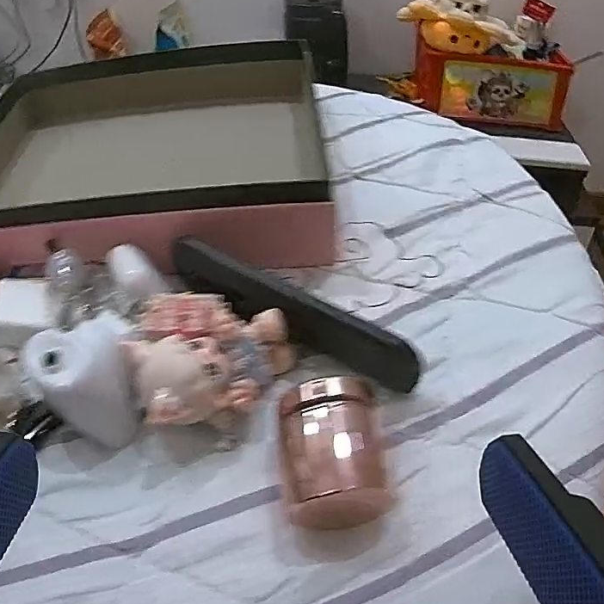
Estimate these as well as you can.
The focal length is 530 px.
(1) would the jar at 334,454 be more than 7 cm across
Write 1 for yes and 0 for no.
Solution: 0
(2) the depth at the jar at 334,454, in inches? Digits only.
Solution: 7.6
